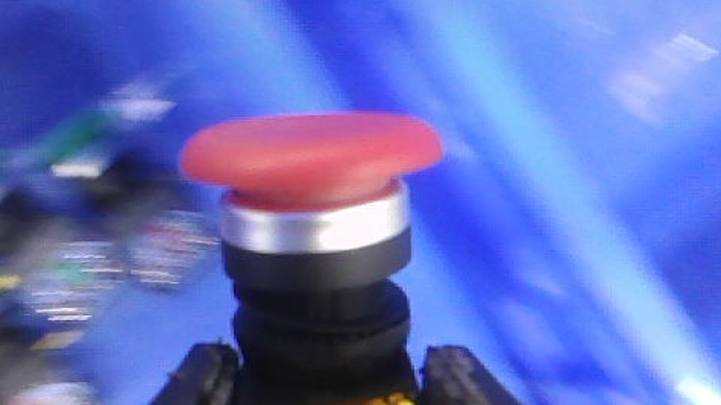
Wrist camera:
(1) How far back from the lens is the red button at (299, 161)? Reply in plain English.
Solution: It's 4.2 inches away.
(2) how long the red button at (299, 161) in real life
Reply in plain English.
Solution: I'd guess 1.6 inches.
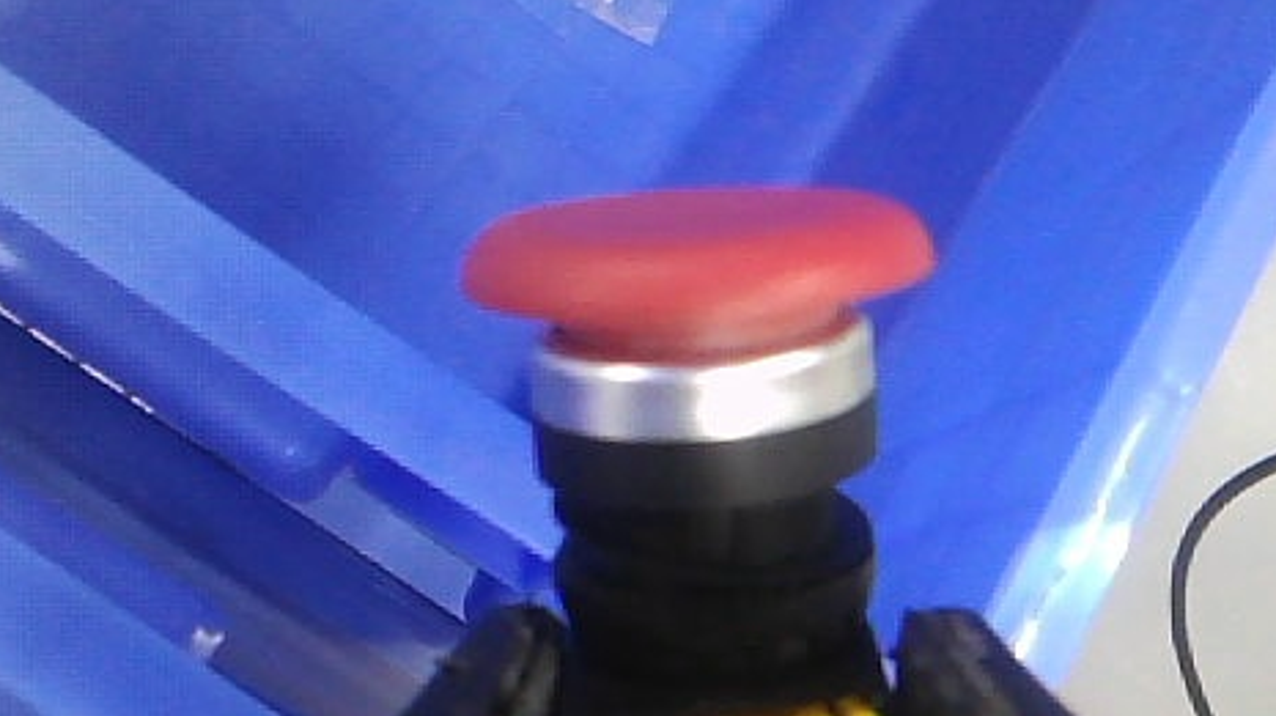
(3) How far back from the lens is the red button? Reply in plain English.
Solution: It's 4.2 inches away.
